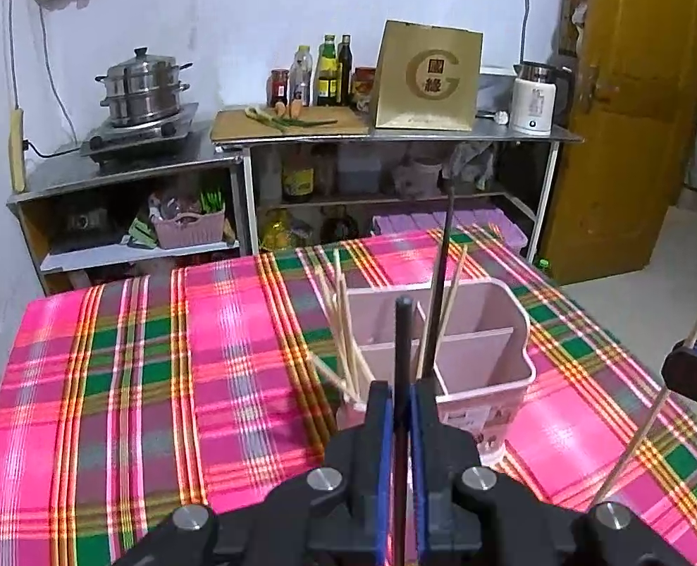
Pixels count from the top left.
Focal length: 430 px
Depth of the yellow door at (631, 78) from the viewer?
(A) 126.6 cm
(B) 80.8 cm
A
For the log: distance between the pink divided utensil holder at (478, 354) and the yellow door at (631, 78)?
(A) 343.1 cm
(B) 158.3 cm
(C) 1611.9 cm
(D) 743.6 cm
B
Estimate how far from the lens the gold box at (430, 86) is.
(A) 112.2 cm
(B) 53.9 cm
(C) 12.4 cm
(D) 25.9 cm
A
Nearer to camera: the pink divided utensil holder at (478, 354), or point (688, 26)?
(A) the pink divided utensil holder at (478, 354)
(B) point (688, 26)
A
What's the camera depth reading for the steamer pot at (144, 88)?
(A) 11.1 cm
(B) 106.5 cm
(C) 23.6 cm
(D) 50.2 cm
B
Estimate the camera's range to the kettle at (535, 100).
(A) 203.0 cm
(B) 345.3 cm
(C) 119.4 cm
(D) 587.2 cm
C
